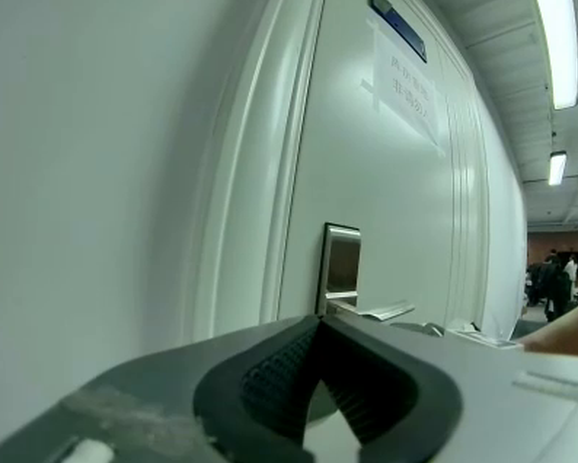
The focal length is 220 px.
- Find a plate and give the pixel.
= (341, 262)
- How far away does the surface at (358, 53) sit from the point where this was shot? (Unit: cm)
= 33.4
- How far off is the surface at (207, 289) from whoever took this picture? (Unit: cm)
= 20.6
